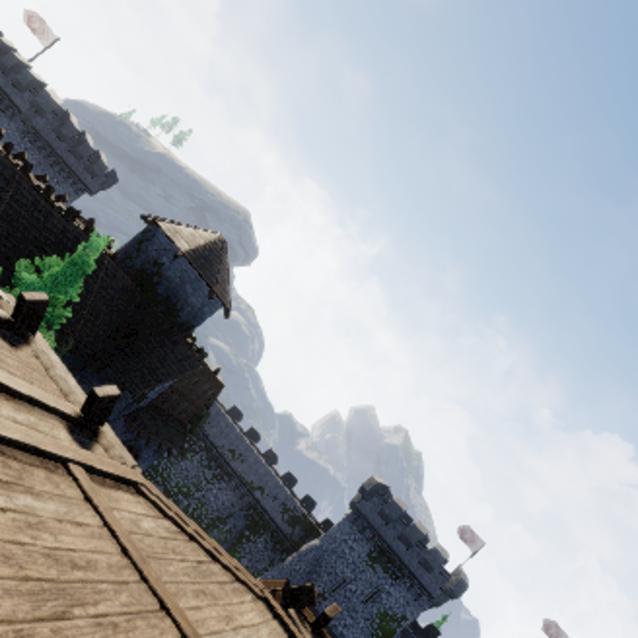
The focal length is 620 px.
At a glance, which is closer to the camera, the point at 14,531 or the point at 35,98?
the point at 14,531

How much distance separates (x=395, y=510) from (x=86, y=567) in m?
46.8

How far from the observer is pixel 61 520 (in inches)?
183

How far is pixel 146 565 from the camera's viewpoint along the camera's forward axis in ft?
16.9

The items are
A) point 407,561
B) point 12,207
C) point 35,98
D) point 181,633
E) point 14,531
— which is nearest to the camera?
point 14,531

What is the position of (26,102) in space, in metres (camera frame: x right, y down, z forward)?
(-23.99, -17.14, 58.13)

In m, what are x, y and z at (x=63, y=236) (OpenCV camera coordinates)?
(-9.81, -2.87, 26.11)

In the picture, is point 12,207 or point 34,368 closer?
point 34,368

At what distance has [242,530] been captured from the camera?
53808 millimetres

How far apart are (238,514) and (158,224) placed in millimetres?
30882

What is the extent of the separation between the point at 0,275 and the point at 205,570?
20.0 metres

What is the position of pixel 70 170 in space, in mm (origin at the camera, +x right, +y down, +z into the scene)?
(-22709, -12940, 63507)

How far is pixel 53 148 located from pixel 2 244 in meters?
41.2

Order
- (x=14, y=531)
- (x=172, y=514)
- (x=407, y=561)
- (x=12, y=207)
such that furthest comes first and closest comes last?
(x=407, y=561) → (x=12, y=207) → (x=172, y=514) → (x=14, y=531)

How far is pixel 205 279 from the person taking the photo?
32.6 m

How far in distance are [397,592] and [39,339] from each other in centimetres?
4531

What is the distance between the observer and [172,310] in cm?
3268

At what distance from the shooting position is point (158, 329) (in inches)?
1253

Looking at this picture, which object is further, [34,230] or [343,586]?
[343,586]

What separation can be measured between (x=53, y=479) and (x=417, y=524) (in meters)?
46.5

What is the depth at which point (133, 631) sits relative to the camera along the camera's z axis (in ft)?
13.6

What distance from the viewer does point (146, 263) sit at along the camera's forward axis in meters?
32.4

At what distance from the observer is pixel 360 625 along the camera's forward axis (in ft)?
151
